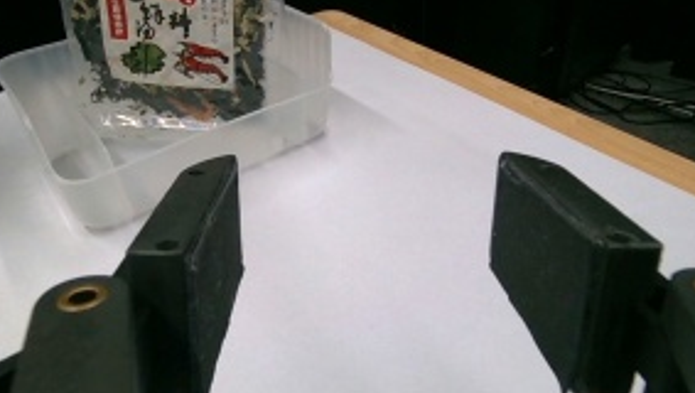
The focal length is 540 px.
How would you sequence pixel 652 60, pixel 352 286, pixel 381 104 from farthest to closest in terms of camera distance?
pixel 652 60 → pixel 381 104 → pixel 352 286

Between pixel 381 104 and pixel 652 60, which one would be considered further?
pixel 652 60

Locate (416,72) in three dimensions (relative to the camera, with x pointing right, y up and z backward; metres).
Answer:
(0.072, 0.130, -0.555)

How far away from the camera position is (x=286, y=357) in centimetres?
29.1

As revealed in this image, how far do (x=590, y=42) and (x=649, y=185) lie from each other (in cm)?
153.2

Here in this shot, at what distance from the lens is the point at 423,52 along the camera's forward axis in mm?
629

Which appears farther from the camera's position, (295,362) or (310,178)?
(310,178)

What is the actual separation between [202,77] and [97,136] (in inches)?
4.30

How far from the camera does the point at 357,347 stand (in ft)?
0.971

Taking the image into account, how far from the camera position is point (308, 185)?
40.7 centimetres

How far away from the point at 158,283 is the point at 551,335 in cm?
5.8

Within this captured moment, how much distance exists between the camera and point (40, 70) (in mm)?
405

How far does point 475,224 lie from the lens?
1.220 ft

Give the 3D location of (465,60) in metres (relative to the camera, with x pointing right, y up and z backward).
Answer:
(0.404, 0.470, -1.823)

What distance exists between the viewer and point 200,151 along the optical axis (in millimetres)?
375

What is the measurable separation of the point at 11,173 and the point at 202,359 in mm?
437

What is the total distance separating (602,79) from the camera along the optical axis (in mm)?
1951

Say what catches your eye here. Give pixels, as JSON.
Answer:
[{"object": "tub", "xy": [160, 146]}]
